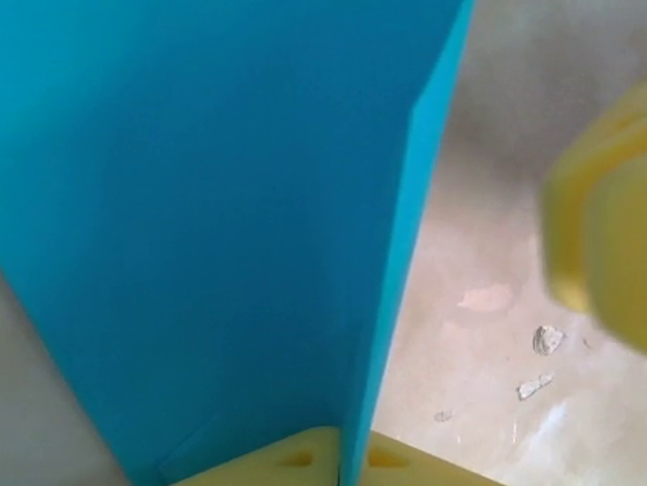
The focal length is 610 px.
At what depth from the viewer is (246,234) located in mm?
89

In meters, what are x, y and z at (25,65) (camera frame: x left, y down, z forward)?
(0.036, -0.021, 0.073)

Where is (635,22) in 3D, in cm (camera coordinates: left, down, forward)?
(-7.5, -5.3, 14.2)

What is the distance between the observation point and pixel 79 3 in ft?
0.251

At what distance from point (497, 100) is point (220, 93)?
0.058 meters

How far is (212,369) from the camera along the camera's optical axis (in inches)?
3.39

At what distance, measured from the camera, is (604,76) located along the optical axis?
0.136 m

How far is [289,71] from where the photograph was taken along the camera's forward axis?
0.306ft

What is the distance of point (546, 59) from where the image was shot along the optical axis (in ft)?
0.410

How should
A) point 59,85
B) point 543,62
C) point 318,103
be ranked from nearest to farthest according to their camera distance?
point 59,85
point 318,103
point 543,62

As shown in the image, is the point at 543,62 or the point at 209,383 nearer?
the point at 209,383

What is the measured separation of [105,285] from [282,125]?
35 millimetres

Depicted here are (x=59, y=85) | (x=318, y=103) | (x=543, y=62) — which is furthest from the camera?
(x=543, y=62)

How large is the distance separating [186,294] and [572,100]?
94 millimetres

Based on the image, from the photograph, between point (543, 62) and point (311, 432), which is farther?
point (543, 62)

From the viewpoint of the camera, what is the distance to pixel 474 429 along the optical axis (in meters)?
0.115

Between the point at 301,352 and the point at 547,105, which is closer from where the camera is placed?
the point at 301,352

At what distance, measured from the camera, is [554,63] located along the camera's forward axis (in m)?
0.126

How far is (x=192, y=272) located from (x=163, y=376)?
0.014 m

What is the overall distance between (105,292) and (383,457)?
0.139 ft

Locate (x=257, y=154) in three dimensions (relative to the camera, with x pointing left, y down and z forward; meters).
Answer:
(0.010, -0.013, 0.090)

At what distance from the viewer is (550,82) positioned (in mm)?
126
